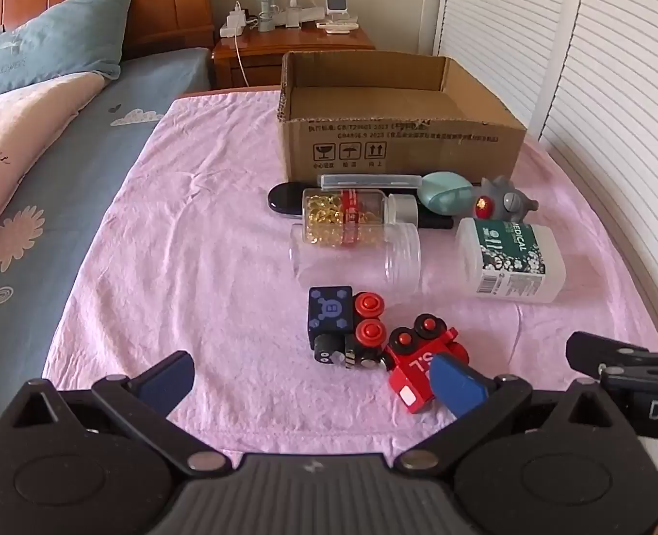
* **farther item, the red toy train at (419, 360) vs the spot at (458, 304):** The spot at (458, 304).
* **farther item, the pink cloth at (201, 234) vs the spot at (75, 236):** The spot at (75, 236).
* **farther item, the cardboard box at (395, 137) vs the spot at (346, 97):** The spot at (346, 97).
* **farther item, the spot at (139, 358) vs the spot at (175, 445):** The spot at (139, 358).
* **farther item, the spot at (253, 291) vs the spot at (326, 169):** The spot at (326, 169).
